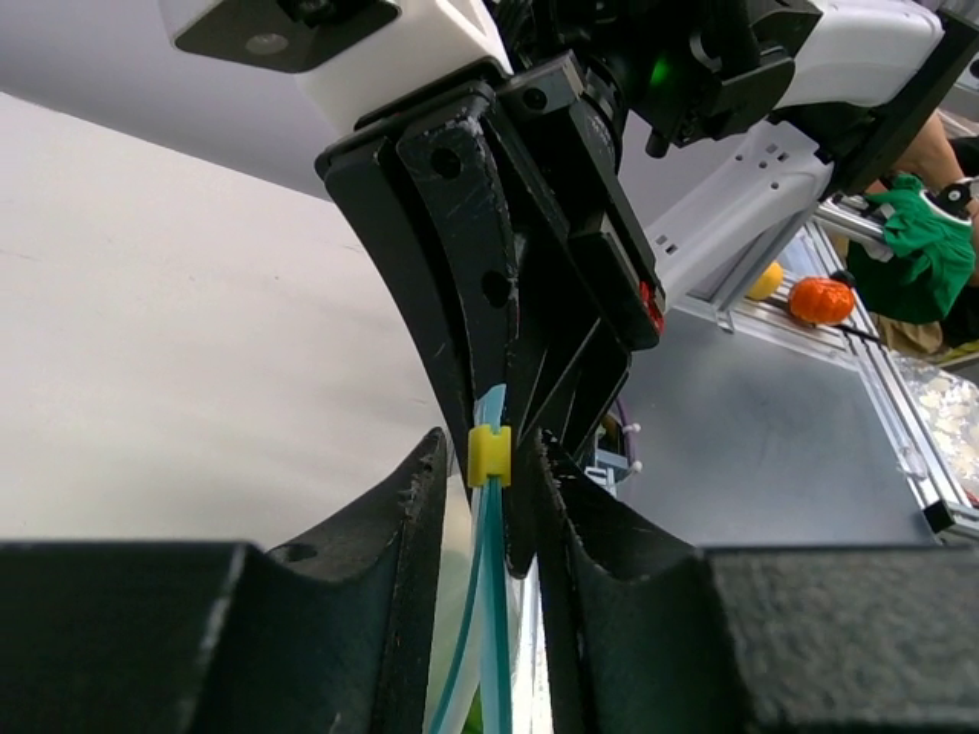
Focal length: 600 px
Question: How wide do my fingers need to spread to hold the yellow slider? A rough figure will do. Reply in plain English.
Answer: The estimated width of the yellow slider is 0.01 m.

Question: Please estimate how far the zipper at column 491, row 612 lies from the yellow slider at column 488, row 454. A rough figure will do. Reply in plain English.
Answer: In the real scene, the zipper and the yellow slider are separated by 0.04 m, point to point.

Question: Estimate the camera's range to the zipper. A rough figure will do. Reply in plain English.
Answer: Measured from the camera, the zipper is 0.14 m away.

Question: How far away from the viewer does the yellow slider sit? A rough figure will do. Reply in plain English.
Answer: From the lens, the yellow slider is about 0.15 m away.

